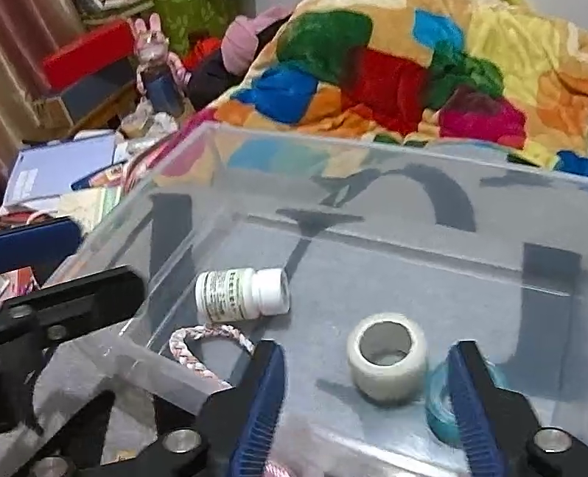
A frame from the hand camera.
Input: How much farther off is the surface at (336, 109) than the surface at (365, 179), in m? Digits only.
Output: 0.422
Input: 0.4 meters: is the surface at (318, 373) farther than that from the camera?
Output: no
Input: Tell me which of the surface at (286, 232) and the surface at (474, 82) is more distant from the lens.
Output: surface at (474, 82)
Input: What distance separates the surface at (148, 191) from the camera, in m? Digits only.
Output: 0.264
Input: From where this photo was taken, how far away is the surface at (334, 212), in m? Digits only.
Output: 0.295
